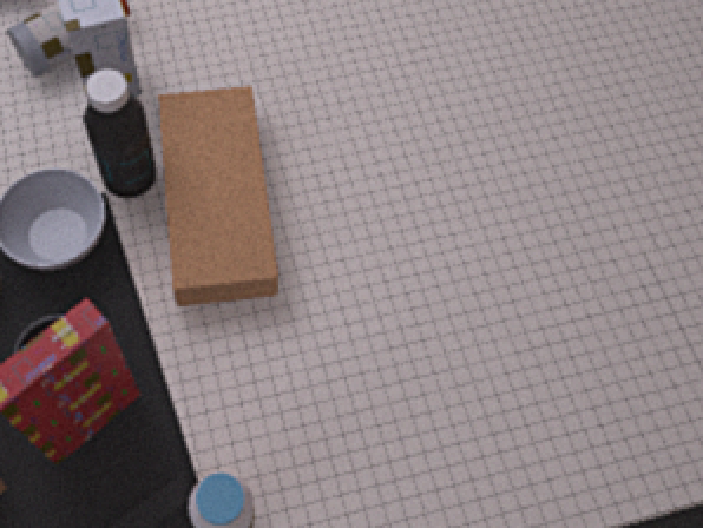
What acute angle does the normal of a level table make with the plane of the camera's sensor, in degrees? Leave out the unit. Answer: 66
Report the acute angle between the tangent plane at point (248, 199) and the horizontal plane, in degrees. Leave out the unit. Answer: 0
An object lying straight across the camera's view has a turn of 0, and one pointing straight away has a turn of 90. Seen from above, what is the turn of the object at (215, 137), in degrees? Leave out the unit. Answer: 81
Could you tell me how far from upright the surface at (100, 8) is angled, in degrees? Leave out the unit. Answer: 89
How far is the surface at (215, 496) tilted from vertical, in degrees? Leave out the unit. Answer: 90
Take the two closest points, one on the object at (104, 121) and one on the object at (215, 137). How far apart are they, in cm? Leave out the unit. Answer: 0.8
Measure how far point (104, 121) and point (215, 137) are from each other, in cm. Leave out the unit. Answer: 11.4
